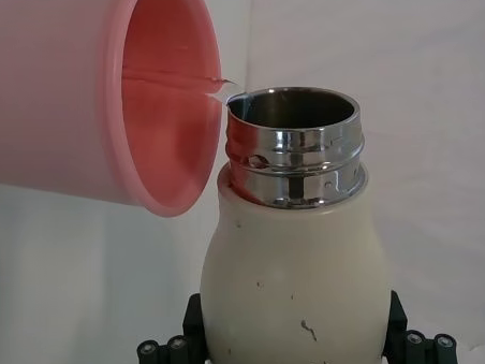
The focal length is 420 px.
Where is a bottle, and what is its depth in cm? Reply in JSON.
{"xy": [296, 286], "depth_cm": 12.5}
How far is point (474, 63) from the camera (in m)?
0.421
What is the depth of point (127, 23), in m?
0.086
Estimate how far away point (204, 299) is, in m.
0.144
